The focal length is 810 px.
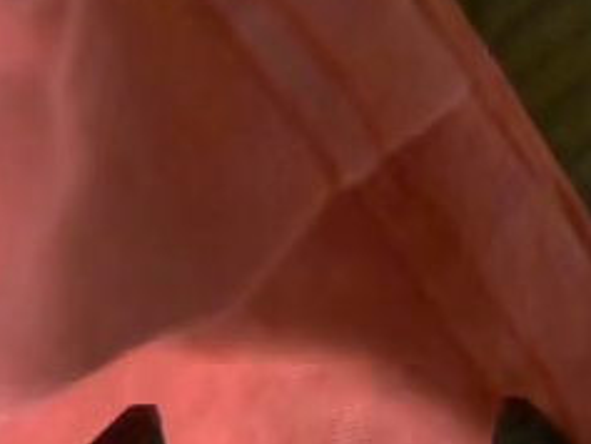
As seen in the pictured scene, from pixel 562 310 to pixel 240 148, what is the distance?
0.154ft

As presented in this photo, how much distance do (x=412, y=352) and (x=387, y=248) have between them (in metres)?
0.01

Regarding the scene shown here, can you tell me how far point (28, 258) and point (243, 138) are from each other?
0.04m

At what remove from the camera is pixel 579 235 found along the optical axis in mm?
101

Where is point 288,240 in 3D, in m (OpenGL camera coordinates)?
(-0.001, -0.002, -0.110)

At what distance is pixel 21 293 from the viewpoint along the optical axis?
0.404 feet

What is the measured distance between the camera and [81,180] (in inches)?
4.53

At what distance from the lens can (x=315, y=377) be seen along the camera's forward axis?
0.12m

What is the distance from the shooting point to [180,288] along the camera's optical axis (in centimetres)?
11.6

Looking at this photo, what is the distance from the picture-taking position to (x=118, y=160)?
0.369ft

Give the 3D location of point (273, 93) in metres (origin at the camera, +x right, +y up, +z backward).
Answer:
(-0.003, 0.017, -0.104)

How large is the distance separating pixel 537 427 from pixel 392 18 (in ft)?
0.16

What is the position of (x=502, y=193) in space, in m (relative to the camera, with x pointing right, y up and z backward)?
(0.026, 0.004, -0.102)

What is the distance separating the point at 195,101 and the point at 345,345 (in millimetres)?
39

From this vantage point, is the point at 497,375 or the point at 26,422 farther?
the point at 26,422

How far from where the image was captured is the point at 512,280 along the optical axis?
10.5 centimetres

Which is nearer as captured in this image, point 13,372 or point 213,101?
point 213,101

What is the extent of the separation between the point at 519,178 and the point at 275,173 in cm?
3.1

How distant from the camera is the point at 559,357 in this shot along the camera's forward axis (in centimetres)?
10.6

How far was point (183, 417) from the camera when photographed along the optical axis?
0.12m

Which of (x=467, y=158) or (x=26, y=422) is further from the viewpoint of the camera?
(x=26, y=422)
